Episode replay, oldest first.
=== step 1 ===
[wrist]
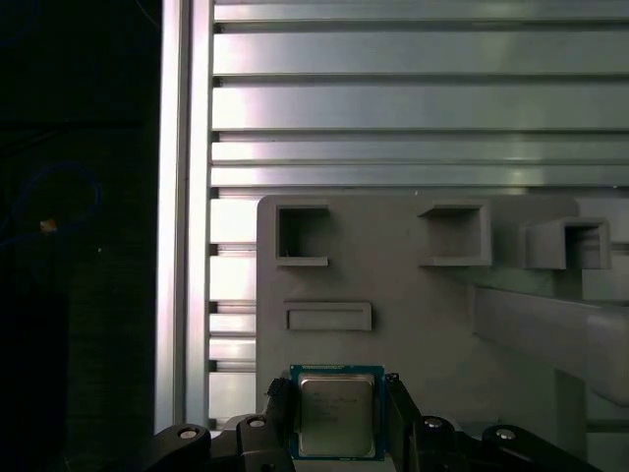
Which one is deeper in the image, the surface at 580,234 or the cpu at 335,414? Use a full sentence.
Of the cpu at 335,414 and the surface at 580,234, the more distant from the viewpoint is the surface at 580,234.
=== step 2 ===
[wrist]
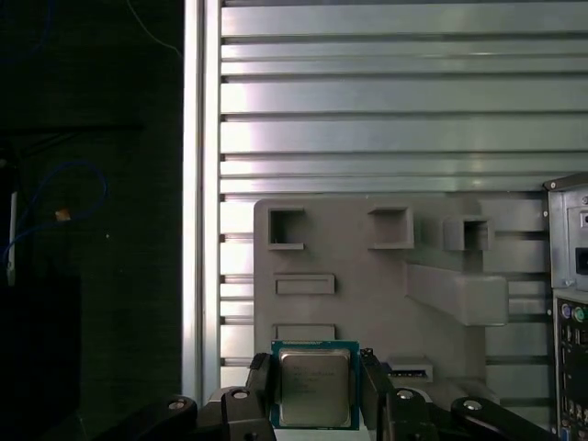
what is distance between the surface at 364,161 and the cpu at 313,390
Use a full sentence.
Measured point to point, the surface at 364,161 and the cpu at 313,390 are 0.254 m apart.
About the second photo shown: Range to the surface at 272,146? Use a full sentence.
The surface at 272,146 lies at roughly 0.360 m from the camera.
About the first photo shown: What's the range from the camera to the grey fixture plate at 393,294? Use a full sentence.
As far as I can tell, the grey fixture plate at 393,294 is 0.259 m from the camera.
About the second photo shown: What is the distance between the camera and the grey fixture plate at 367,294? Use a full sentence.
Measured from the camera, the grey fixture plate at 367,294 is 0.343 m away.
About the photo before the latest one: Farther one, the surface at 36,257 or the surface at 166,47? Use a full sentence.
From the camera's viewpoint, the farther of the surface at 36,257 and the surface at 166,47 is the surface at 36,257.
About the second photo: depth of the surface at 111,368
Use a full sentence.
The surface at 111,368 lies at roughly 1.192 m from the camera.
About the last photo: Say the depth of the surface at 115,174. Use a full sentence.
The surface at 115,174 is at a depth of 1.224 m.
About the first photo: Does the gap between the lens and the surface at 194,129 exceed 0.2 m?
yes
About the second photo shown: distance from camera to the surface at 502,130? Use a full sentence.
Looking through the camera, the surface at 502,130 is about 0.355 m away.
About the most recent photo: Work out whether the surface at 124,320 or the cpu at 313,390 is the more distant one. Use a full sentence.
As for the surface at 124,320 and the cpu at 313,390, the farther away is the surface at 124,320.
